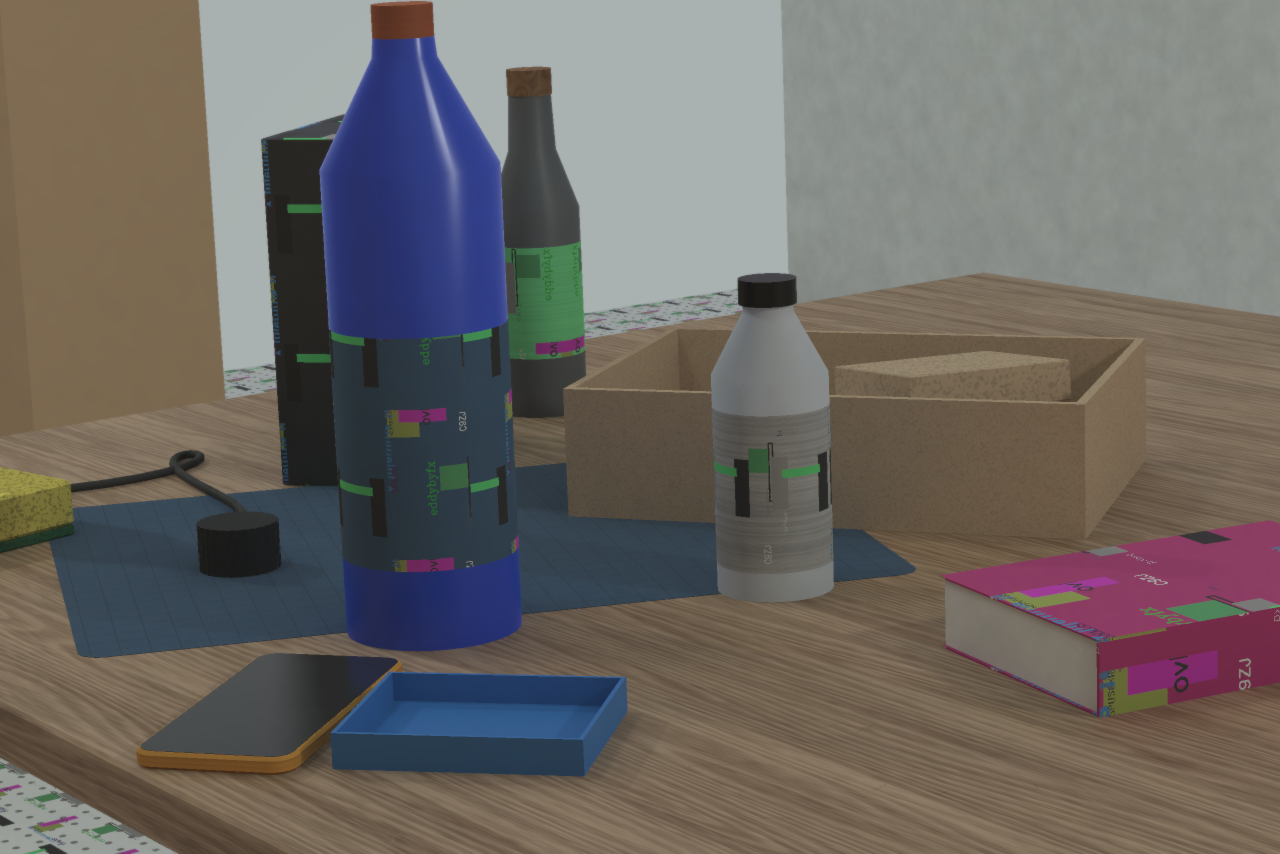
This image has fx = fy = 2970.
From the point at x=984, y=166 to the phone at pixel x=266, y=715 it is five hundred thirty-six centimetres.
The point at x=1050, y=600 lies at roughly one hundred thirty-seven centimetres from the camera.
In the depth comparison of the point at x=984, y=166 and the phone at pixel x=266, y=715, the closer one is the phone at pixel x=266, y=715.
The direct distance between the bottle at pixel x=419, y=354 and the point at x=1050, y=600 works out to thirty-two centimetres.
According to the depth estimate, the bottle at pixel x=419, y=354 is one hundred forty-two centimetres from the camera.
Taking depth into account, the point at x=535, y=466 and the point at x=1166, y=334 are fifty-nine centimetres apart.
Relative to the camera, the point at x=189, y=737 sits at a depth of one hundred thirty centimetres.
